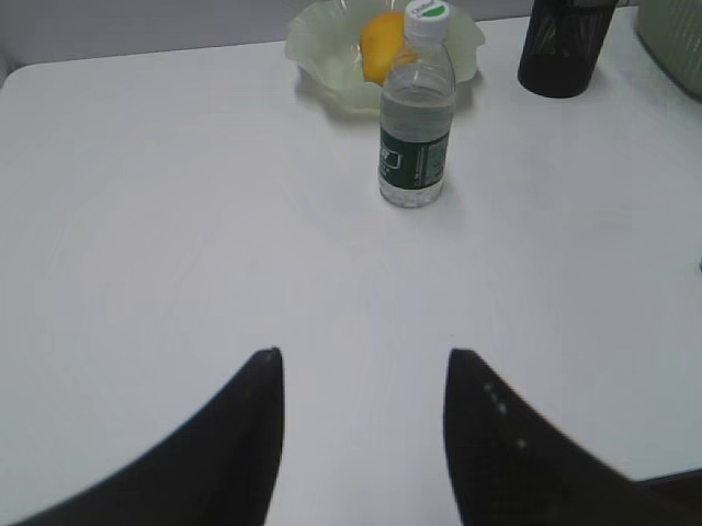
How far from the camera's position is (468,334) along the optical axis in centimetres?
39.6

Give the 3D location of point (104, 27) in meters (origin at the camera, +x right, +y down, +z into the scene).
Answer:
(-0.284, -0.250, 0.630)

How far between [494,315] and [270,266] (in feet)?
0.591

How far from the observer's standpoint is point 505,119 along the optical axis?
563mm

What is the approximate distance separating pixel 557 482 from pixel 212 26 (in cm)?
67.7

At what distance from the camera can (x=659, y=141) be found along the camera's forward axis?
53.7 centimetres

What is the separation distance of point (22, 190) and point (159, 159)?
0.124m

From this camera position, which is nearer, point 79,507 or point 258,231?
point 79,507

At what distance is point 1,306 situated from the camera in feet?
1.370

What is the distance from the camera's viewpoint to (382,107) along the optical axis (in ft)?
1.402

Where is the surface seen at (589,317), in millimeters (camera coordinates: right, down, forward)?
(178, 55, 404)

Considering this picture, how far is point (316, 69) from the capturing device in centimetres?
56.7

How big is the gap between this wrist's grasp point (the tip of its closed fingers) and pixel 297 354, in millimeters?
274

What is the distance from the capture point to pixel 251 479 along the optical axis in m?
0.092

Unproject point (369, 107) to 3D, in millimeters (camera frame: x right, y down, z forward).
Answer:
(19, -140, 557)

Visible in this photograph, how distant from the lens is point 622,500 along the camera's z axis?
0.216ft

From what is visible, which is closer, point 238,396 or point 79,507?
point 79,507

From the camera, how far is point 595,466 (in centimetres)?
7.5

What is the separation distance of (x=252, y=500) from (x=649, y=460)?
1.077 ft

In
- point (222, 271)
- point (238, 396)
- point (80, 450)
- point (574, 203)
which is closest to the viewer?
point (238, 396)

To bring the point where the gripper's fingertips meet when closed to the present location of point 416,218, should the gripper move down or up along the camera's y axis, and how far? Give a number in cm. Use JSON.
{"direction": "up", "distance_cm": 5.7}

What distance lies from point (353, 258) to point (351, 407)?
128mm

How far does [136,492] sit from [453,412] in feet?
0.207

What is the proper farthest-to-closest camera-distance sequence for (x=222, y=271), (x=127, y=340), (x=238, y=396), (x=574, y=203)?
(x=574, y=203), (x=222, y=271), (x=127, y=340), (x=238, y=396)

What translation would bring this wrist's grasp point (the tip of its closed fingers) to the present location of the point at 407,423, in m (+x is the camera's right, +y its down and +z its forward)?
(0.034, 0.082, 0.233)

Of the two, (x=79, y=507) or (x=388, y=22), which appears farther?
(x=388, y=22)

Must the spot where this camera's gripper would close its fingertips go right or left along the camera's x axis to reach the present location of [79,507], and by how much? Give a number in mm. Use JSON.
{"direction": "left", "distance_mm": 35}
